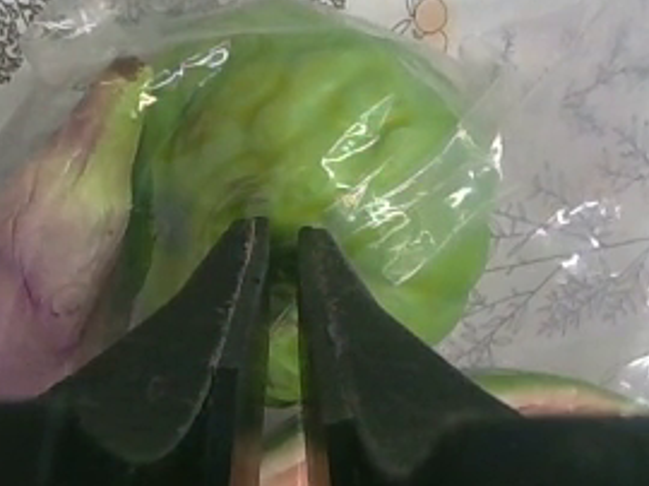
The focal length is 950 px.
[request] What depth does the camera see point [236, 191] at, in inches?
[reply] 5.9
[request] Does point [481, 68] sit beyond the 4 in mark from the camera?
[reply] yep
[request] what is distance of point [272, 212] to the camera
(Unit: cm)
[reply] 14.9
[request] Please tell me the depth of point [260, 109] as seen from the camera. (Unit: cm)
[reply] 15.0
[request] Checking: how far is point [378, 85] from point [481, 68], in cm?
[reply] 10.2
